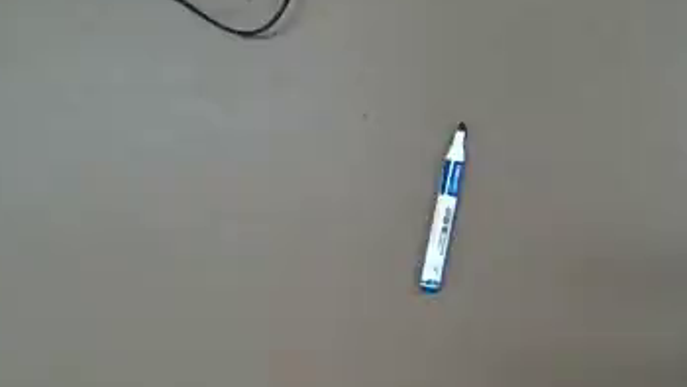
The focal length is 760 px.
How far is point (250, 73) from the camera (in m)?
0.605
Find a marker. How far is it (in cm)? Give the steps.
Pixel: (454, 164)
Opposite edges: (428, 292), (463, 125)
Apparent span = sqrt((463 - 428)^2 + (292 - 125)^2) = 171 px
Physical span ≈ 13.6 cm
Depth = focal length * physical span / apparent span = 760 * 13.6 / 171 = 60.4 cm
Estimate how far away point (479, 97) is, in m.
0.605
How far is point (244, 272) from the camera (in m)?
0.630
